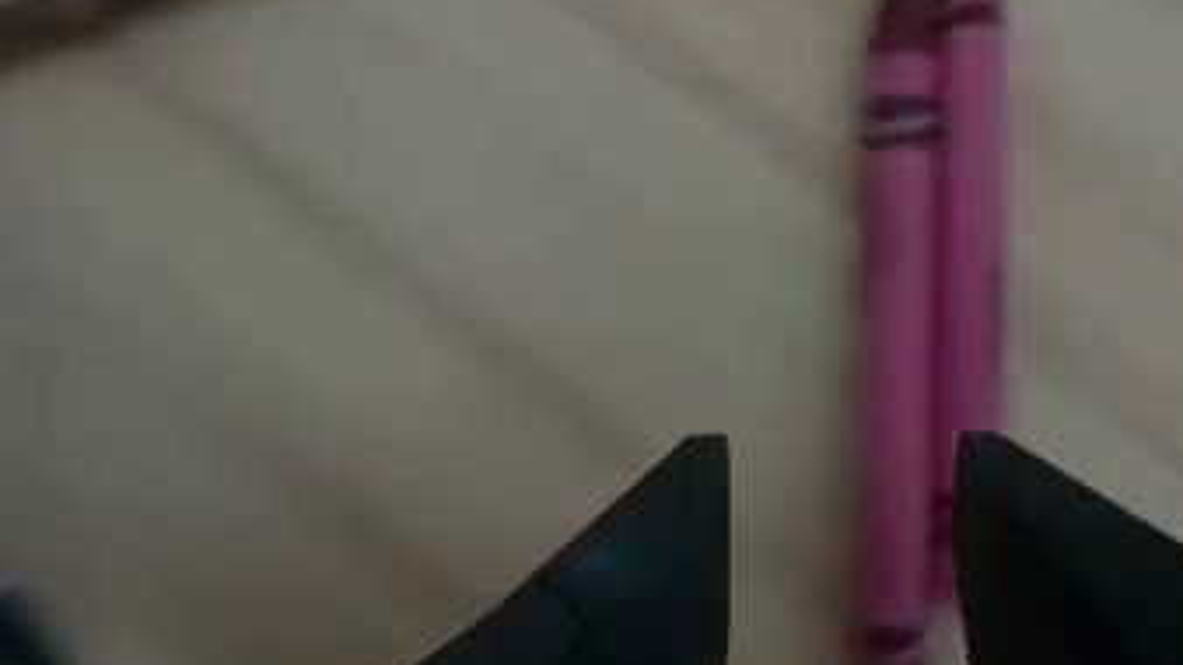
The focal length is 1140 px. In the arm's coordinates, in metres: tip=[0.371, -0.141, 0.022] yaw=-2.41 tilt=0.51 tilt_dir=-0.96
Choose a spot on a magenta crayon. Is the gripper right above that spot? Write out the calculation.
Magenta crayon: at (904, 134)
Going straight down, the gripper lands at: (815, 470)
Error right in the picture ≈ 0.010 m
Error up in the picture ≈ 0.039 m
Picture right, in the arm's axes = (cos(yaw), sin(yaw)) = (cos(-2.41), sin(-2.41)) = (-0.744, -0.668)
Picture up, in the arm's axes = (-sin(yaw), cos(yaw)) = (0.668, -0.744)
Move = error right × picture right + error up × picture up = 0.010 × (-0.744, -0.668) + 0.039 × (0.668, -0.744) = (0.019, -0.036) m
New position = tip + move = (0.371, -0.141) + (0.019, -0.036) = (0.390, -0.177) m
Distance to move = √(0.019² + (-0.036)²) = 0.041 m
Lined up (within 0.02 m)? 0.041 ≥ 0.02, so no
